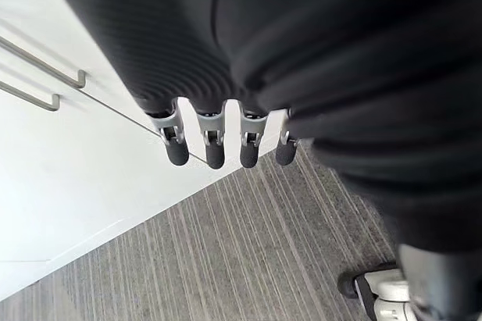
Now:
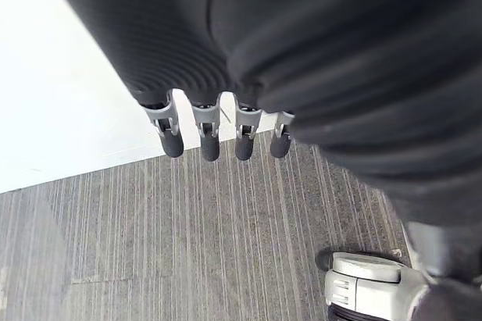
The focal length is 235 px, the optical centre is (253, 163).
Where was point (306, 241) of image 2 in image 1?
[321, 266]
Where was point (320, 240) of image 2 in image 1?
[335, 261]
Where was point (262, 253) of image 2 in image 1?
[279, 291]
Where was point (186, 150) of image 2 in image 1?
[179, 201]
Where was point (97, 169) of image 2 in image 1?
[102, 243]
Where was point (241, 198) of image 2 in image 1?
[243, 237]
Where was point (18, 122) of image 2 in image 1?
[13, 222]
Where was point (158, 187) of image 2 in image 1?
[161, 246]
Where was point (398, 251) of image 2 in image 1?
hidden
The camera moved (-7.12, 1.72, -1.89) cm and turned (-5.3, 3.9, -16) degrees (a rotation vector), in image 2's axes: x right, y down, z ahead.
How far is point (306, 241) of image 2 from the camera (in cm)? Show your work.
Match in image 1: (321, 266)
Lens distortion: small
Without the rotation = (321, 266) rotated by (5.3, -3.9, 16) degrees = (276, 252)
Disparity in x = 276 - 306 = -30 px
Pixels from centre = 276 - 253 = 23 px
Depth = (focal length * move right - pixels from centre * move ahead) / disparity = (235 * (-7.12) - 23 * (-1.89)) / (-30) = (-1673.2 - (-43.47)) / (-30) = -1629.73 / (-30) = 54.3 cm
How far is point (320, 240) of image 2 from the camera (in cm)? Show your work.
Match in image 1: (335, 261)
Lens distortion: small
Without the rotation = (335, 261) rotated by (5.3, -3.9, 16) degrees = (290, 251)
Disparity in x = 290 - 320 = -30 px
Pixels from centre = 290 - 253 = 37 px
Depth = (focal length * move right - pixels from centre * move ahead) / disparity = (235 * (-7.12) - 37 * (-1.89)) / (-30) = (-1673.2 - (-69.93)) / (-30) = -1603.27 / (-30) = 53.4 cm
